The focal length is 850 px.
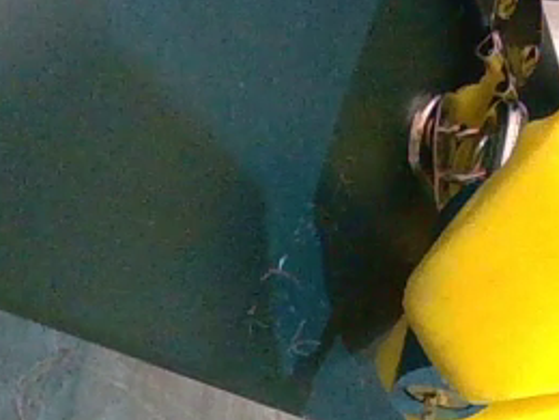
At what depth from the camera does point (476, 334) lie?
88 millimetres

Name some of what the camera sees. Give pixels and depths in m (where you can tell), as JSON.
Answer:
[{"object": "padlock", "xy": [433, 406], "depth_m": 0.115}, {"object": "blue box", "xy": [50, 52]}]

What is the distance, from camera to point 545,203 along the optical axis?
8.3 cm

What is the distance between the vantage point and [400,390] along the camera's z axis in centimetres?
11.7

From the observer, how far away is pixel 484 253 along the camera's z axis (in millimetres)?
86

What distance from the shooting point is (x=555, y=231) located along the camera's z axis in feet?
0.270

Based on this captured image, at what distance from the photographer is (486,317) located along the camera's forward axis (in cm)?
8.7

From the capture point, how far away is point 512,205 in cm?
8.4
